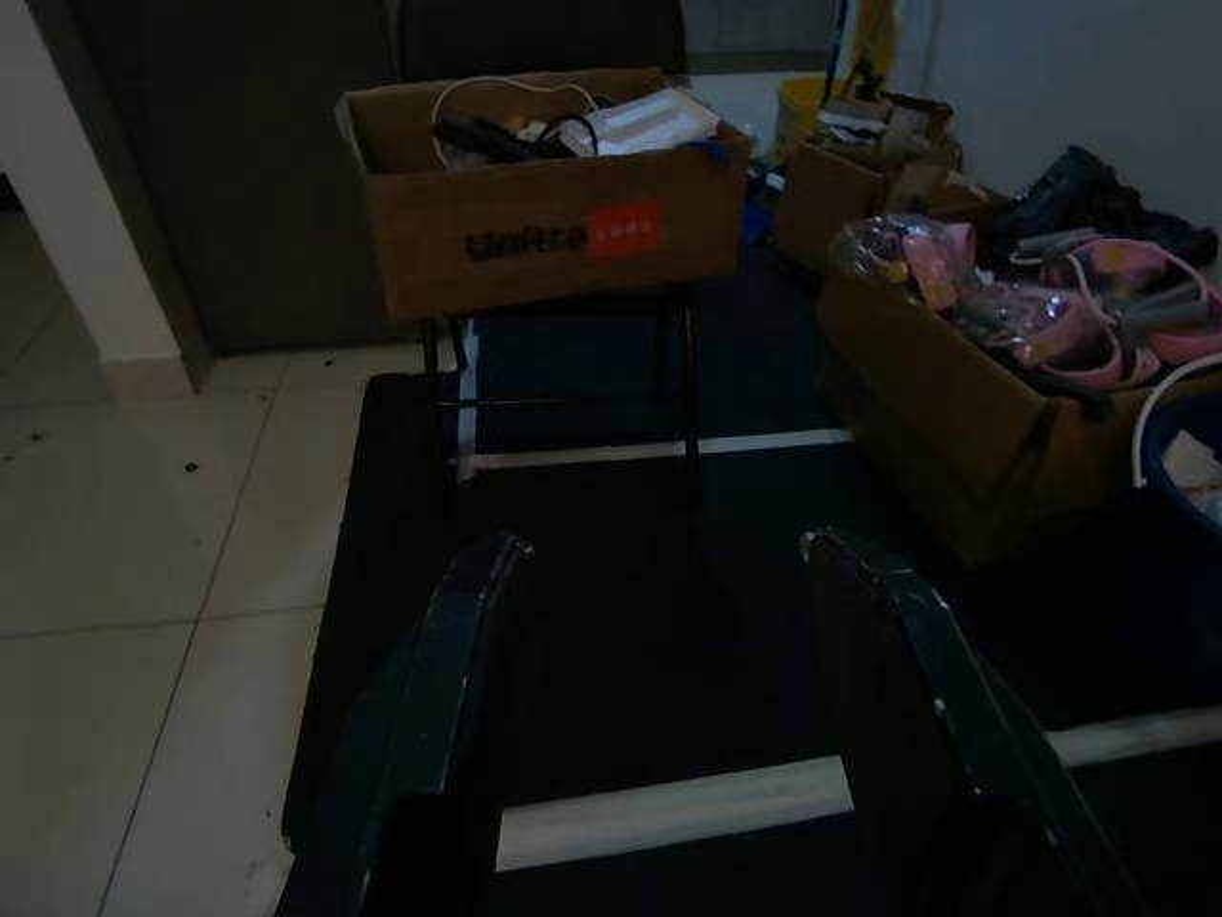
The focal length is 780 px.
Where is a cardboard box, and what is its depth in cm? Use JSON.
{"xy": [999, 463], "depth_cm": 98.8}
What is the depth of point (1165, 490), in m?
0.85
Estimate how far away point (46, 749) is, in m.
0.93
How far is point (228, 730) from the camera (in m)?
0.94
